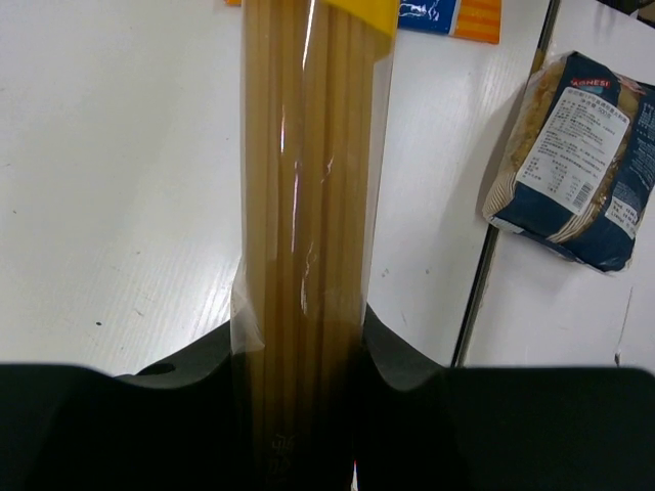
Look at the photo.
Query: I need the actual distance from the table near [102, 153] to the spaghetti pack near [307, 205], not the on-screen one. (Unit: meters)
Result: 0.328 m
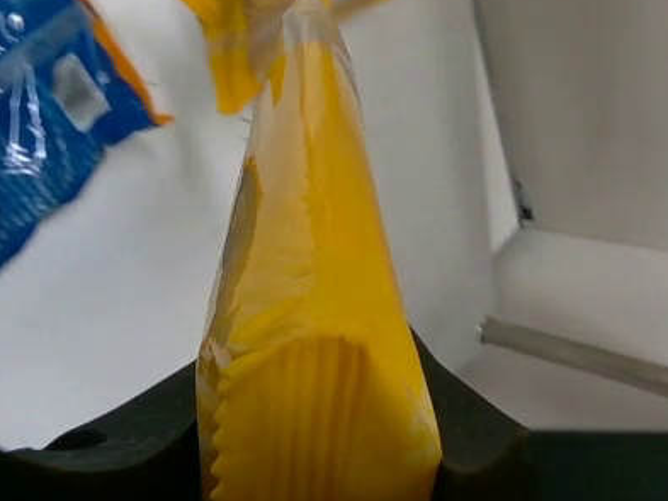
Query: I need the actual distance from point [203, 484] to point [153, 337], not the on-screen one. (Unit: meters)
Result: 0.420 m
